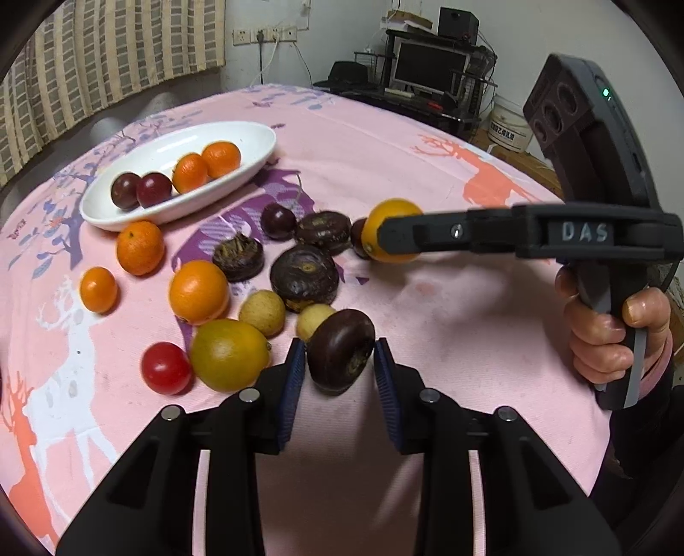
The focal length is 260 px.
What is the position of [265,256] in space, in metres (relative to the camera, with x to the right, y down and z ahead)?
(-0.055, -0.019, 0.191)

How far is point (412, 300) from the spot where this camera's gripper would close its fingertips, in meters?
0.07

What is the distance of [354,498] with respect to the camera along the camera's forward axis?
0.09m

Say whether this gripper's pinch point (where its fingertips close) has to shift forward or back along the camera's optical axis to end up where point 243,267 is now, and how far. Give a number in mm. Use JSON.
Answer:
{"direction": "forward", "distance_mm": 35}

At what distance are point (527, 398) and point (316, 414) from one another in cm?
12.7

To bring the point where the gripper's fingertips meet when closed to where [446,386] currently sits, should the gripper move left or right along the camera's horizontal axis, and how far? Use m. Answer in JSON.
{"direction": "right", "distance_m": 0.061}

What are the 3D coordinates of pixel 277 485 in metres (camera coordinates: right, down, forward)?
(-0.029, 0.096, 0.095)

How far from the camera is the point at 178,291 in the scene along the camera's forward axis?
0.13 meters

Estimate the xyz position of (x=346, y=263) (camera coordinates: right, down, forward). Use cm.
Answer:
(0.5, -1.3, 18.8)

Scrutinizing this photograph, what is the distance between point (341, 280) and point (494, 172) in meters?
0.31

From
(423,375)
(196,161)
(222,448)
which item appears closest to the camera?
(222,448)

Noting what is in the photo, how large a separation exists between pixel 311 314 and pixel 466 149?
0.38 meters

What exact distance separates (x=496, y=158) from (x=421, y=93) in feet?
3.97

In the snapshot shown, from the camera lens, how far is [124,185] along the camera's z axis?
18.9 cm

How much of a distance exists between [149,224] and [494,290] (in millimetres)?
273

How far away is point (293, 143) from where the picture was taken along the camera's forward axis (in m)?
0.32

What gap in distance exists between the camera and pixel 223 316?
0.16 metres

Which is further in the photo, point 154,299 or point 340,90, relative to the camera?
point 340,90

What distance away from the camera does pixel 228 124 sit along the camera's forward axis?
319mm

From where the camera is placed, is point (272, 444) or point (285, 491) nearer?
point (272, 444)

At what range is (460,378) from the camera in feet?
0.44

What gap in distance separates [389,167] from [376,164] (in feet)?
0.05

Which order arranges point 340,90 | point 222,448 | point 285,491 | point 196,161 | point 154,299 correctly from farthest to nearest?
point 340,90, point 196,161, point 154,299, point 285,491, point 222,448

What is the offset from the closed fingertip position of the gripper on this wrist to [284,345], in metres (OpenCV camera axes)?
(-0.030, 0.001, 0.015)

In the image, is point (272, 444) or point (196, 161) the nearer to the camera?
point (272, 444)

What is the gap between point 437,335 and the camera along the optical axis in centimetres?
15.2

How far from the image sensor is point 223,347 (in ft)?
0.36
